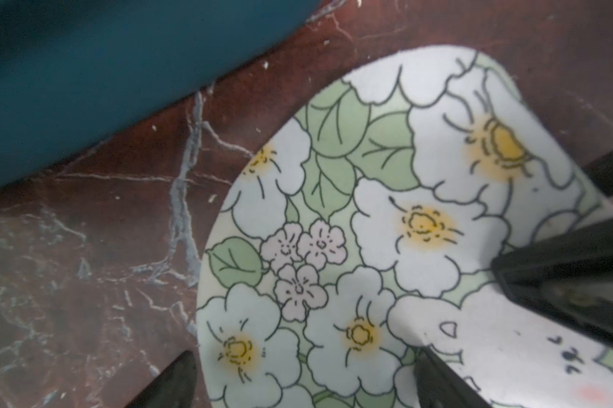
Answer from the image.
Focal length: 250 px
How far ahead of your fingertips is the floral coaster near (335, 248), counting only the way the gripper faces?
0.017 metres

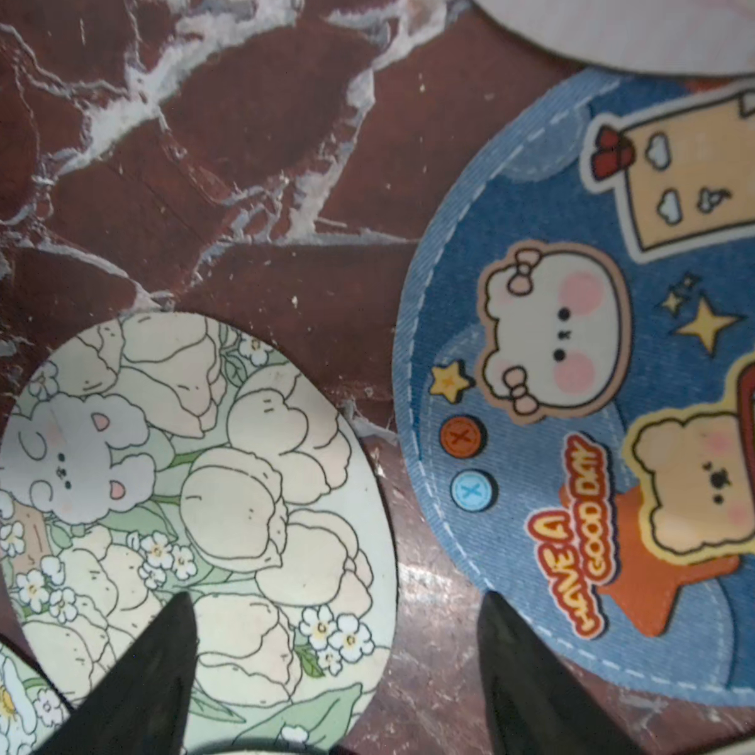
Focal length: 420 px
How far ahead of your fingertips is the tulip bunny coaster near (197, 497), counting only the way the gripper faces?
0.065 metres

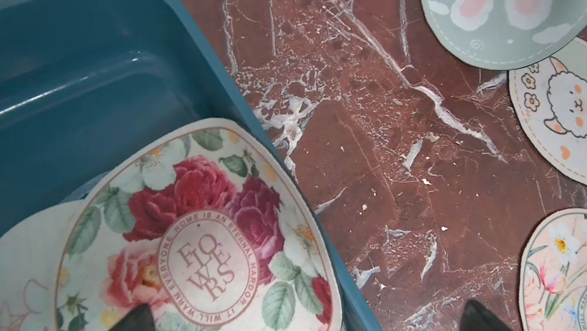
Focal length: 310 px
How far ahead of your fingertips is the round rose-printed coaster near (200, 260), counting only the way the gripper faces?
0.079 metres

